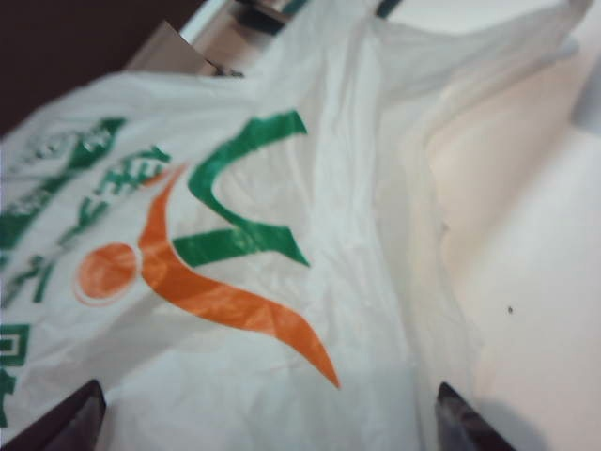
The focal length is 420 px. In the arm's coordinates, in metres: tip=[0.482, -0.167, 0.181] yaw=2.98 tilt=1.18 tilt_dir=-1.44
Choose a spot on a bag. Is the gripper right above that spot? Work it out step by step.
Bag: at (220, 243)
Where the gripper would land: (272, 399)
Gap right in the image ≈ -0.014 m
Gap up in the image ≈ 0.040 m
Image right, in the arm's axes = (cos(yaw), sin(yaw)) = (cos(2.98), sin(2.98)) = (-0.987, 0.161)
Image up, in the arm's axes = (-sin(yaw), cos(yaw)) = (-0.161, -0.987)
Move = gap right × image right + gap up × image up = -0.014 × (-0.987, 0.161) + 0.040 × (-0.161, -0.987) = (0.007, -0.042) m
Goal = tip + move = (0.482, -0.167) + (0.007, -0.042) = (0.489, -0.209) m
Distance to move = √(0.007² + (-0.042)²) = 0.043 m
Lined up (within 0.02 m)? 0.043 ≥ 0.02, so no
